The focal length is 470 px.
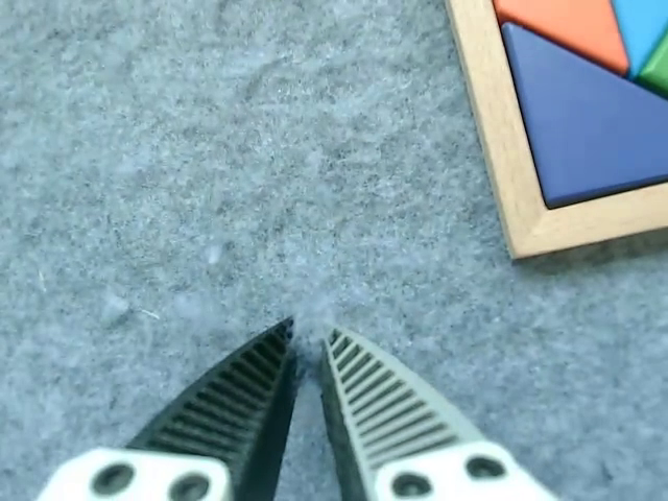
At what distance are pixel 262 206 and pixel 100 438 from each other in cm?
8.4

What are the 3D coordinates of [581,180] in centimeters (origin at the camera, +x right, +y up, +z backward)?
(6.0, 1.7, -11.5)

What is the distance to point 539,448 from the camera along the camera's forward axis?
120 millimetres

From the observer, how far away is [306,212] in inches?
5.29

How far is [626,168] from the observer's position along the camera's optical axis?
11.3cm

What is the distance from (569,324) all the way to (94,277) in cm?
13.6

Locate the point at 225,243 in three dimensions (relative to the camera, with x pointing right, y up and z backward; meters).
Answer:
(-0.032, 0.002, -0.138)

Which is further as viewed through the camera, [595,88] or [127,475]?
[595,88]

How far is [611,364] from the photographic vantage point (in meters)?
0.119

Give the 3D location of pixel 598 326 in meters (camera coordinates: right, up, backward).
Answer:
(0.066, -0.019, -0.120)

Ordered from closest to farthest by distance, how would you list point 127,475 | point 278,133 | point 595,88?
point 127,475 → point 595,88 → point 278,133

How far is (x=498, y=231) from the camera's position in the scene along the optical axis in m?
0.125

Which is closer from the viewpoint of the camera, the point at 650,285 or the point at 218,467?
the point at 218,467

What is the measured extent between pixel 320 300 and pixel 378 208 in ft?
0.099

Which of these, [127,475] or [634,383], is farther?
[634,383]

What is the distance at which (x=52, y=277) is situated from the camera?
0.147m

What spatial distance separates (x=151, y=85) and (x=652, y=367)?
0.159m

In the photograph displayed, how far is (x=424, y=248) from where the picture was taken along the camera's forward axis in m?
0.128

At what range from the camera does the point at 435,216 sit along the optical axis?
12.8 cm

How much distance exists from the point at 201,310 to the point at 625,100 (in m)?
0.123

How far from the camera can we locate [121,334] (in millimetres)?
142

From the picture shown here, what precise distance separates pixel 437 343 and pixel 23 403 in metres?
0.128

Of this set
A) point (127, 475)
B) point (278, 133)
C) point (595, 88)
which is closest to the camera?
point (127, 475)
